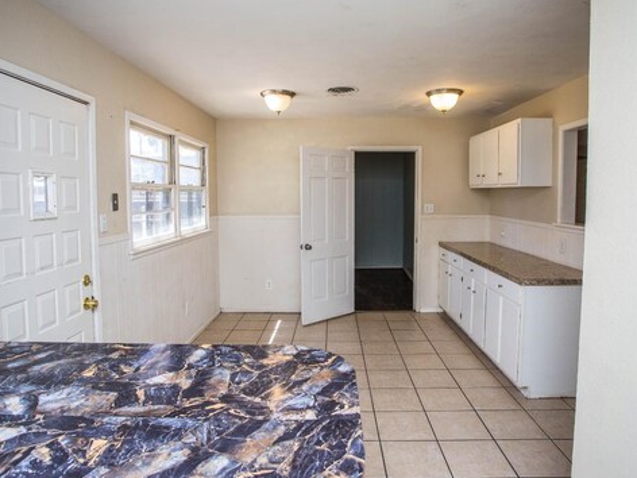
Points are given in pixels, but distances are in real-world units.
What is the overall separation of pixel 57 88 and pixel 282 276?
340cm

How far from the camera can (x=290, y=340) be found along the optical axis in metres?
4.17

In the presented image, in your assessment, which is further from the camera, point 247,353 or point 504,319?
point 504,319

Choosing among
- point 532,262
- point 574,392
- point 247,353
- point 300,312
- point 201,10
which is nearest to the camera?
point 247,353

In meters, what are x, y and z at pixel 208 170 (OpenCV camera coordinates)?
(-1.27, -0.80, 4.71)

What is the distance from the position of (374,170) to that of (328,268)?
371cm

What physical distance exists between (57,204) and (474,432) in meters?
2.75

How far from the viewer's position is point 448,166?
4948mm

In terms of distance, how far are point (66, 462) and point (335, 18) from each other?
2.18 metres

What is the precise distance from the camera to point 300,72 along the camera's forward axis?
3.10m

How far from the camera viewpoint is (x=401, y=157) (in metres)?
7.92

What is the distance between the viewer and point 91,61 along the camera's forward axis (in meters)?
2.45

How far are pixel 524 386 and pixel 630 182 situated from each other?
210cm

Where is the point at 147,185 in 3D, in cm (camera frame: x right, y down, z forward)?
(-139, -44, 334)

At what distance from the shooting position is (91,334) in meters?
2.51

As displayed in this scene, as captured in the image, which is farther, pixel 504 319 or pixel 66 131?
pixel 504 319

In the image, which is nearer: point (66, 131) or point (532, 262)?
point (66, 131)

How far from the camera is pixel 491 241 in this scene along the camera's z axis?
16.1 ft

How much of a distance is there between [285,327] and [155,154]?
2285 mm

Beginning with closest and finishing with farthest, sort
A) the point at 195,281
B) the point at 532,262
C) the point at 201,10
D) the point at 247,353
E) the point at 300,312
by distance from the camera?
the point at 247,353 → the point at 201,10 → the point at 532,262 → the point at 195,281 → the point at 300,312

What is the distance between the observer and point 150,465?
2.97 feet

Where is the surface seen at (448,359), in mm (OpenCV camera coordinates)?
(1171, 1077, 3645)

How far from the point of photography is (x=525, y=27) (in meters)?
2.27
